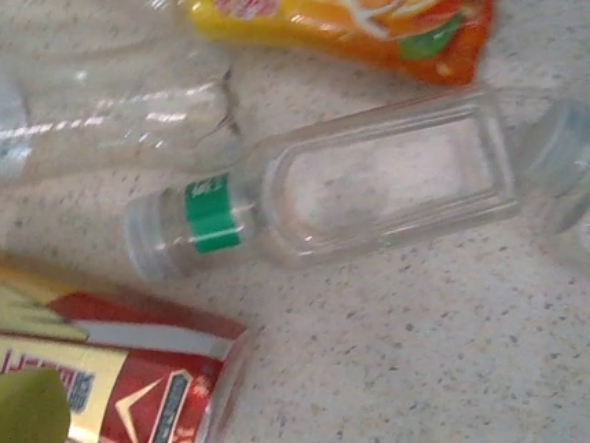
The spot at pixel (410,428) is farther from the camera than the spot at pixel (512,207) by 56 mm.
As far as I can tell, the spot at pixel (41,0) is 280 mm from the camera.
Comparing the spot at pixel (438,322) with the spot at pixel (157,352), the object at greater depth is the spot at pixel (438,322).
The depth at the spot at pixel (143,376) is 208 mm.
A straight line from the spot at pixel (143,376) to the spot at pixel (157,352) would be 10 mm long.
A straight line from the spot at pixel (512,207) to the spot at pixel (410,428) would be 123 mm long.
The range from the camera to the spot at pixel (211,149) is 232 mm.
